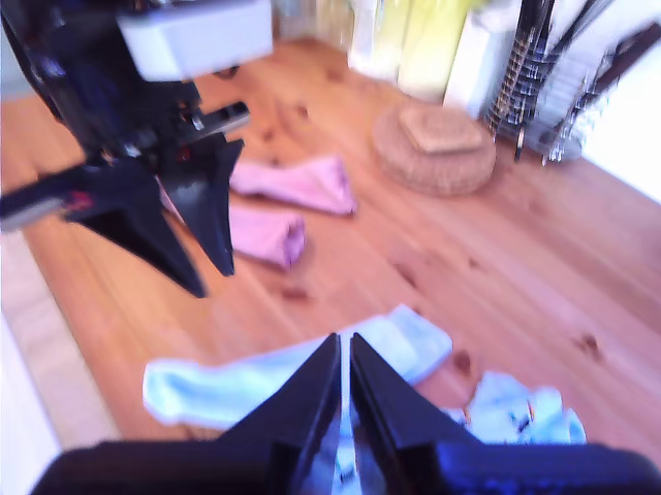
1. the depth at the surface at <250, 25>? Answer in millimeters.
199 mm.
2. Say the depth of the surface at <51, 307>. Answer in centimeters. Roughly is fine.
47 cm.
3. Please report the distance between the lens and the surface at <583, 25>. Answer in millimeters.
627 mm.
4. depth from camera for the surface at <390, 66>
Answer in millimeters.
831 mm.
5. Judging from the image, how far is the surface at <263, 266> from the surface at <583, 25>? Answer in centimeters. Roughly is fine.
53 cm.
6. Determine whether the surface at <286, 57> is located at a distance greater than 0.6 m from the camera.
Yes.
